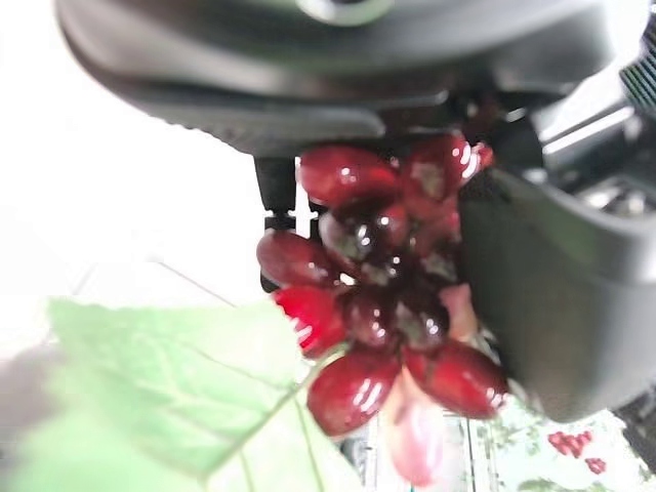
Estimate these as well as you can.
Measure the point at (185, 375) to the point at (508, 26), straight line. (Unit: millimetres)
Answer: 89 mm
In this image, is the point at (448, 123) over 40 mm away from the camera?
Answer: yes
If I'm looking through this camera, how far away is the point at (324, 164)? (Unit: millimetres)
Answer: 74 mm
